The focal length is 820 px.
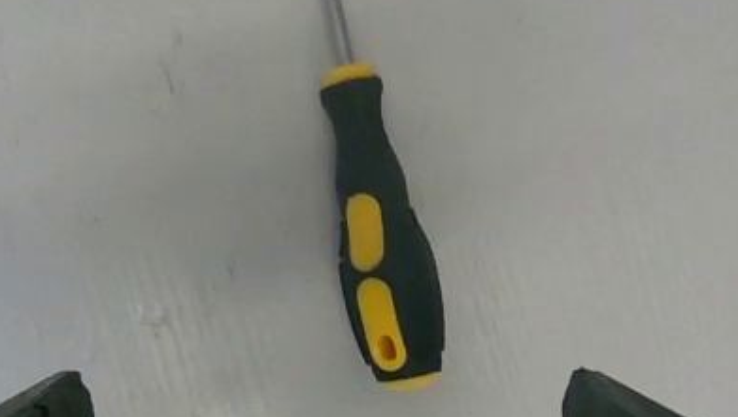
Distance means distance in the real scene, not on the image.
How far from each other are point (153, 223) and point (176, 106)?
3.9 cm

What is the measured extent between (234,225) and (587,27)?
135 millimetres

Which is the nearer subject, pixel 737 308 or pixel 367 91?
pixel 367 91

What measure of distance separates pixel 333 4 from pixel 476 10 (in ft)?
0.16

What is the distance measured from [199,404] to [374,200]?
93mm

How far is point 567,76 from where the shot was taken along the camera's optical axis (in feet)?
0.92

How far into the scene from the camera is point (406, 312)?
9.64 inches

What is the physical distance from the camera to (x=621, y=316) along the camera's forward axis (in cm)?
27.8

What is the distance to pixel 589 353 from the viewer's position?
0.910 ft

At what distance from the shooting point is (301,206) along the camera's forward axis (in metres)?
0.27

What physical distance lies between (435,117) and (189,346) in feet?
0.37

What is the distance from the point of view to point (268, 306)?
272 millimetres

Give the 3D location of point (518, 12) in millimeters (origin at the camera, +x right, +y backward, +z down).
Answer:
(49, -279, -64)

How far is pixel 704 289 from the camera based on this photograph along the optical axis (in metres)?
0.28

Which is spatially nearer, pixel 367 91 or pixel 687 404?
pixel 367 91

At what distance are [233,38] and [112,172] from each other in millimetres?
60

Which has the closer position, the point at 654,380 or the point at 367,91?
the point at 367,91

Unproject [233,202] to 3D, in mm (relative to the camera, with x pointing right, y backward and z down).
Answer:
(-46, -272, -2)

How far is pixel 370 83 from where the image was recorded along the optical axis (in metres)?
0.26

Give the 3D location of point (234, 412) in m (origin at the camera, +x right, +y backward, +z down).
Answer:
(-0.046, -0.271, 0.069)

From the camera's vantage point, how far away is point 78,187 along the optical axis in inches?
10.61
